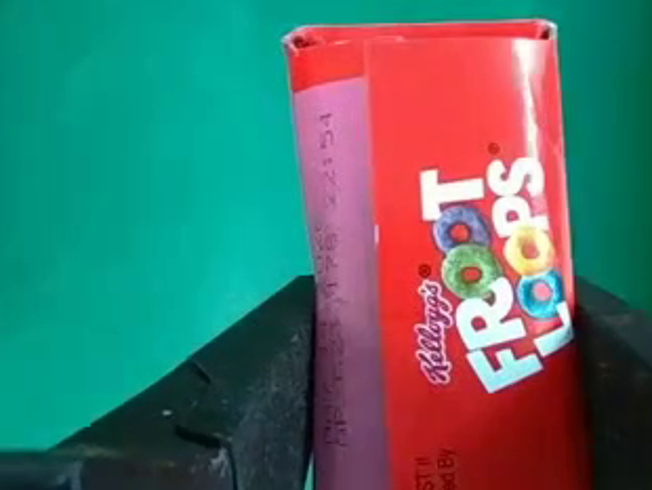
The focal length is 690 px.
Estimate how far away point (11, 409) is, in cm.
25.9
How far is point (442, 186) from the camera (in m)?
0.085
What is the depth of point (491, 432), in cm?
8.4
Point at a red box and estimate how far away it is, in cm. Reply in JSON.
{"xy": [451, 451], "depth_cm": 8.4}
